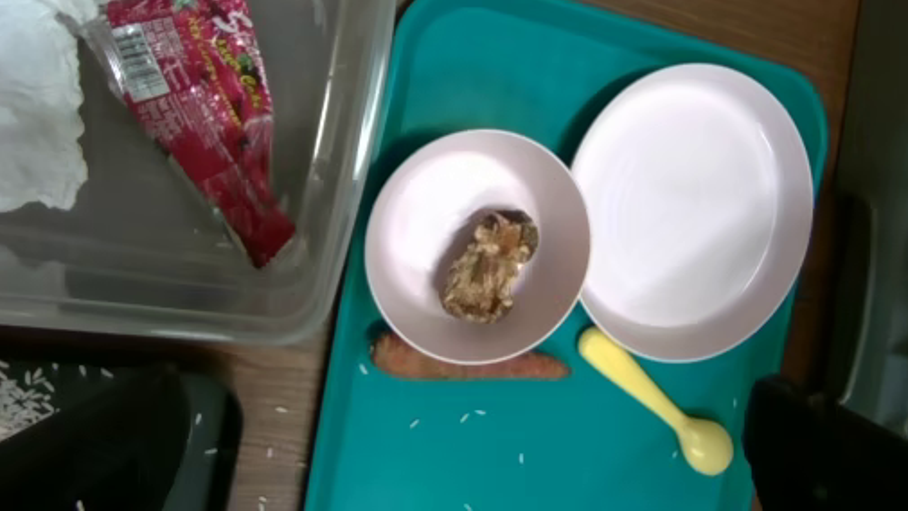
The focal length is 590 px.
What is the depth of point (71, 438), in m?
0.068
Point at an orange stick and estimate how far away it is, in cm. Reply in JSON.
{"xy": [468, 371], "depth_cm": 32.4}
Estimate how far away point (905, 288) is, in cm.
37.5
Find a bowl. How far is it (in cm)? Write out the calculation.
Pixel: (434, 206)
Edge pixels: (476, 130), (476, 364)
Size in the image = 364 - 130 = 234 px
Actual size ≈ 11.9 cm
Distance = focal length · actual size / size in the image = 590 · 11.9 / 234 = 30.0 cm
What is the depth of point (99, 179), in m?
0.279
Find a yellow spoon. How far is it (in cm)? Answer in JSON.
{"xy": [651, 400], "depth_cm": 38.1}
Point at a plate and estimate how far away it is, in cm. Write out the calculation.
Pixel: (693, 206)
Edge pixels: (684, 65), (705, 358)
Size in the image = √((705 - 684)² + (358 - 65)²) = 294 px
Actual size ≈ 18.7 cm
Distance = focal length · actual size / size in the image = 590 · 18.7 / 294 = 37.5 cm
